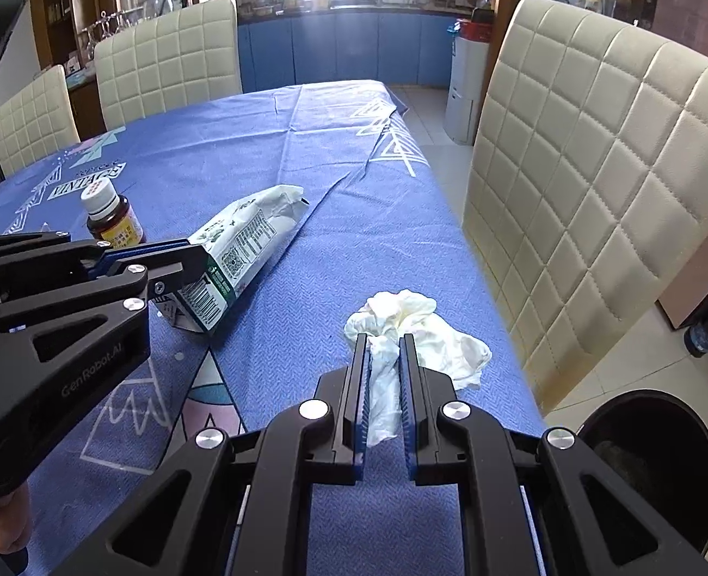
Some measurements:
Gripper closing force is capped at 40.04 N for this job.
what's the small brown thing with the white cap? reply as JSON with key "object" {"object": "bottle"}
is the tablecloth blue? Yes, the tablecloth is blue.
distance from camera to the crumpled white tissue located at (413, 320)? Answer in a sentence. The z-distance from the camera to the crumpled white tissue located at (413, 320) is 124 mm.
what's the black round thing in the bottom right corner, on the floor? It looks like an open trash bin.
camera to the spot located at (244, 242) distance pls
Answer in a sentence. The spot located at (244, 242) has a depth from the camera of 184 mm.
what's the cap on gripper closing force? The closing force is capped at 40.04 N.
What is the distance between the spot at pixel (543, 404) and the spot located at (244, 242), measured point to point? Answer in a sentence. Measured in 3D, the distance from the spot at pixel (543, 404) to the spot located at (244, 242) is 453 mm.
